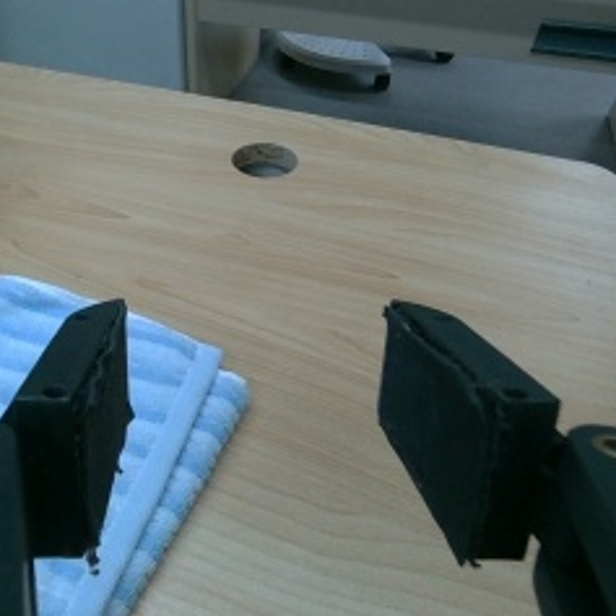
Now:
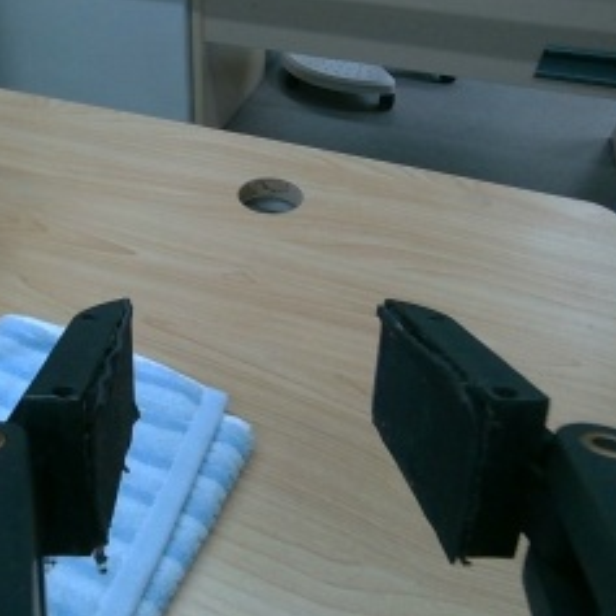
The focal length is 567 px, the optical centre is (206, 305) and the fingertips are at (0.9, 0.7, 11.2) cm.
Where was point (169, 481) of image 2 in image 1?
[163, 434]
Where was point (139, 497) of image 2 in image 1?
[133, 451]
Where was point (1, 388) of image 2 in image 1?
out of view
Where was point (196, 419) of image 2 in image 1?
[190, 374]
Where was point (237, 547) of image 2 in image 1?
[233, 498]
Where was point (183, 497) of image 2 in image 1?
[177, 450]
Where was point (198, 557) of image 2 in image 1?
[194, 508]
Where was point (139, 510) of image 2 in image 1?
[133, 463]
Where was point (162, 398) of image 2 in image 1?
[156, 354]
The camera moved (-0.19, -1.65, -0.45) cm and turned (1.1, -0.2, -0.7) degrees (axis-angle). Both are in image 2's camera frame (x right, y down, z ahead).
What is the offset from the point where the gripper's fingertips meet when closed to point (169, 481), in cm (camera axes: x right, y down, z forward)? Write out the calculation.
Match in image 1: (163, 434)
Lens distortion: small
With the camera's turn undone = (163, 434) rotated by (-1.1, 0.2, 0.7) degrees = (163, 445)
Disparity in y = 445 − 481 = -36 px
Pixels from centre = 445 − 305 = 140 px
Depth = (focal length × move down − pixels from centre × move ahead) / disparity = (567 × (-1.65) − 140 × (-0.45)) / (-36) = (-935.55 − (-63)) / (-36) = -872.55 / (-36) = 24.2 cm
Right of the camera = (x − centre x) × depth / focal length = (169 − 206) × 24.2 / 567 = -1.6 cm
Down from the camera = (y − centre y) × depth / focal length = (481 − 305) × 24.2 / 567 = 7.5 cm
Offset = (right, down, depth) − fingertips = (-1.6, 7.5, 24.2) − (0.9, 0.7, 11.2) = (-2.5, 6.8, 13.0) cm
Would closing now pinch that exact spot? no
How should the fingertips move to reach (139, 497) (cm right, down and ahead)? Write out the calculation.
Match in image 1: (133, 451)
Lens distortion: small
With the camera's turn undone = (133, 451) rotated by (-1.1, 0.2, 0.7) degrees = (133, 462)
Disparity in y = 462 − 497 = -35 px
Pixels from centre = 462 − 305 = 157 px
Depth = (focal length × move down − pixels from centre × move ahead) / disparity = (567 × (-1.65) − 157 × (-0.45)) / (-35) = (-935.55 − (-70.65)) / (-35) = -864.9 / (-35) = 24.7 cm
Right of the camera = (x − centre x) × depth / focal length = (139 − 206) × 24.7 / 567 = -2.9 cm
Down from the camera = (y − centre y) × depth / focal length = (497 − 305) × 24.7 / 567 = 8.4 cm
Offset = (right, down, depth) − fingertips = (-2.9, 8.4, 24.7) − (0.9, 0.7, 11.2) = (-3.8, 7.7, 13.5) cm
Would closing now pinch that exact spot? no
